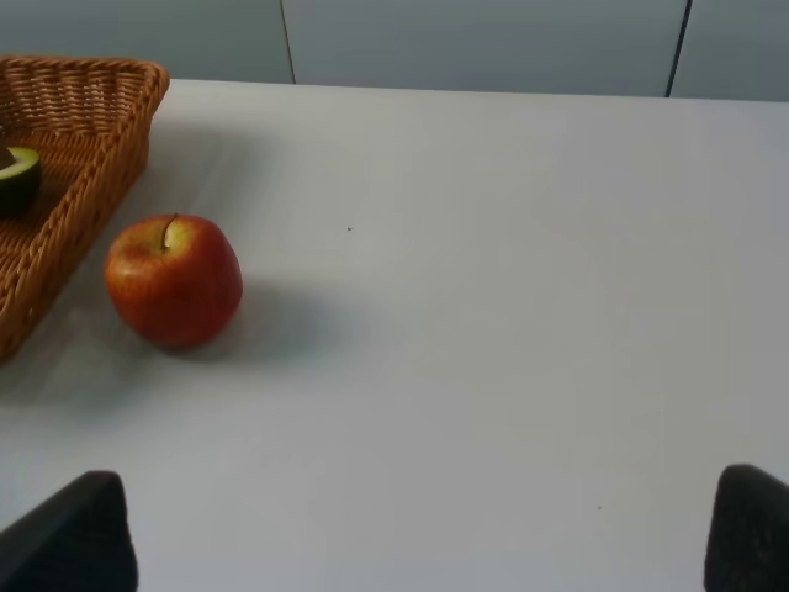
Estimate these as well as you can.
**Question:** Looking at the picture, what's the actual width of the red apple? [mm] A rough figure will do. Reply in plain English.
**Answer:** It measures about 77 mm.

**Question:** Depth-wise, which is further back, the red apple or the wicker basket? Reply in plain English.
**Answer:** My answer is the wicker basket.

